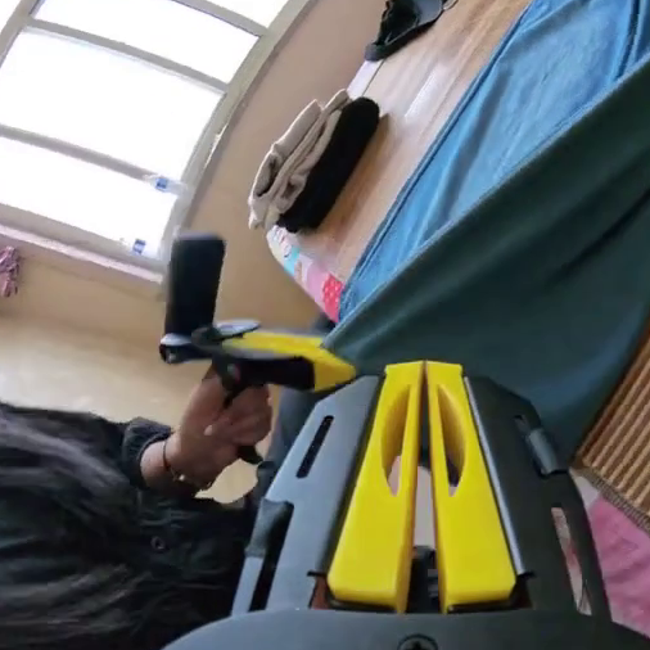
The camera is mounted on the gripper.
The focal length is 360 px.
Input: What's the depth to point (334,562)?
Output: roughly 59 millimeters
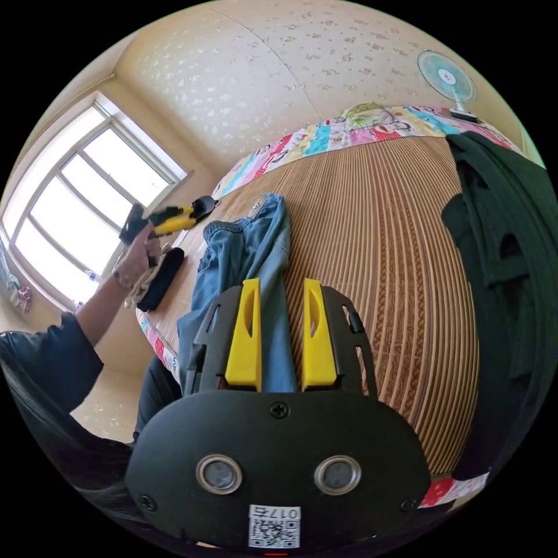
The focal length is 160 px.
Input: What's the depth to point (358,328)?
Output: roughly 78 millimeters
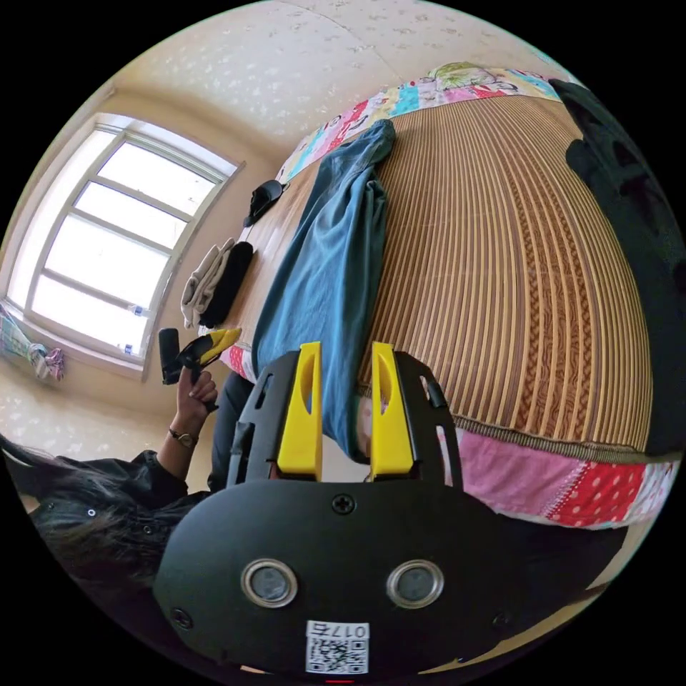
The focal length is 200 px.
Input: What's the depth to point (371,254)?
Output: roughly 238 millimeters
